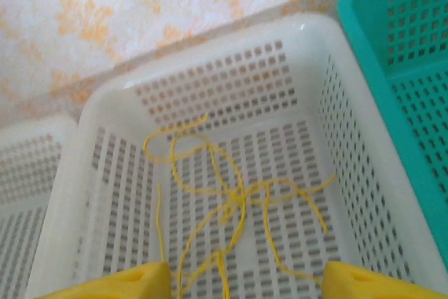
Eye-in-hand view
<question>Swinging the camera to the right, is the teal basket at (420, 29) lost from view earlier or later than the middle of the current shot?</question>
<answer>later</answer>
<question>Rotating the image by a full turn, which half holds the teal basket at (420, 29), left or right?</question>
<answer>right</answer>
